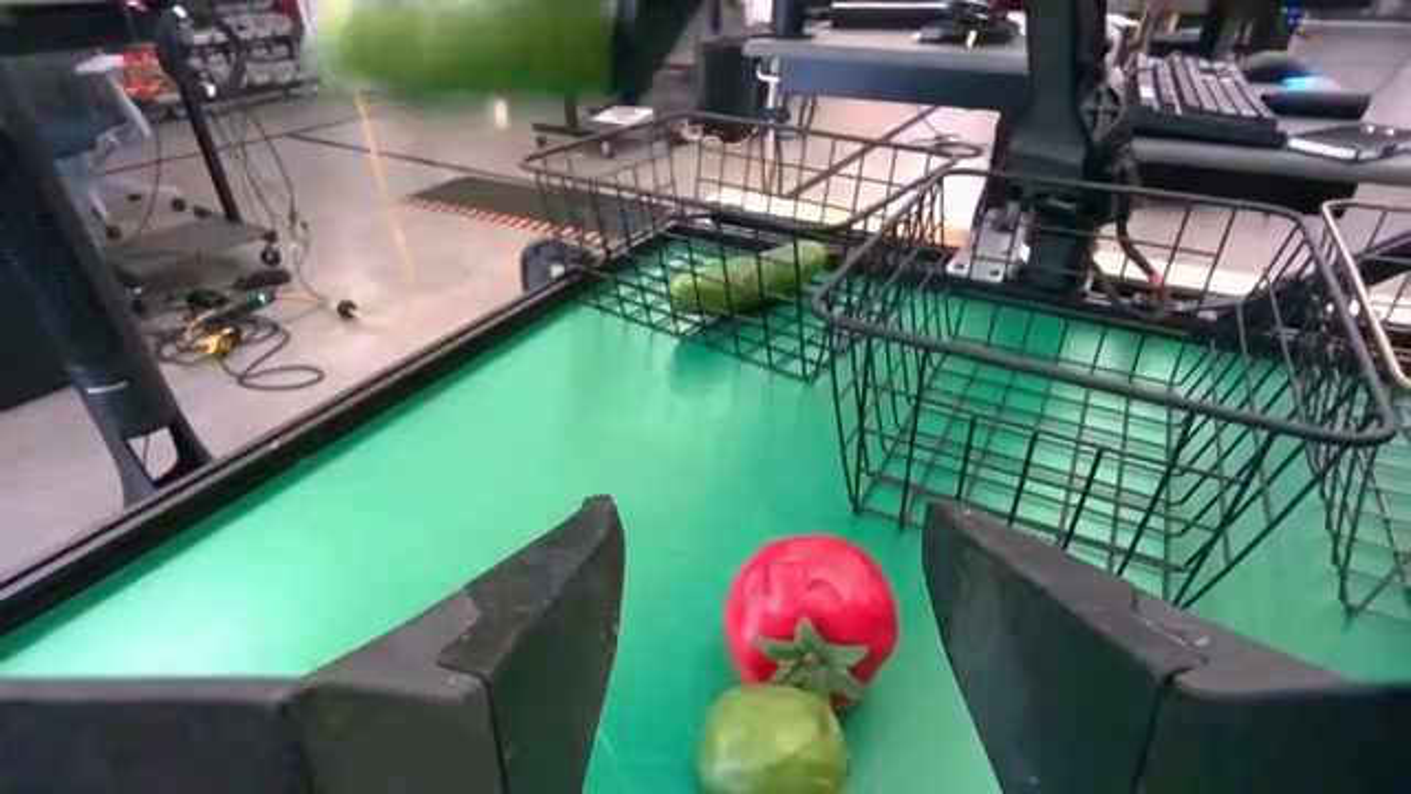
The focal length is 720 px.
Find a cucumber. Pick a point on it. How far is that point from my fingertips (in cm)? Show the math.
Where the fingertips would meet: at (777, 529), depth: about 11.0 cm
Cucumber: at (722, 290), depth: about 56.8 cm
Ahead = object depth - fingertip depth = 56.8 - 11.0 = 45.8 cm
Right of the fingertips: about -0.2 cm
Down from the fingertips: about -11.0 cm
Straight-line distance = sqrt(ahead^2 + right^2 + down^2) = sqrt(45.8^2 + (-0.2)^2 + (-11.0)^2) = 47.1 cm
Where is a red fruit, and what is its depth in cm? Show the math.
Position in the image: (810, 605)
Edges: (731, 591), (896, 640)
Size in the image = sqrt((896 - 731)^2 + (640 - 591)^2) = 172 px
Actual size: about 6.5 cm
Depth = focal length * actual size / size in the image = 720 * 6.5 / 172 = 27.2 cm
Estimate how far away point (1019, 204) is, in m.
0.589
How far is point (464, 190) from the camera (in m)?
3.867
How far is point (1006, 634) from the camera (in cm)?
8.1
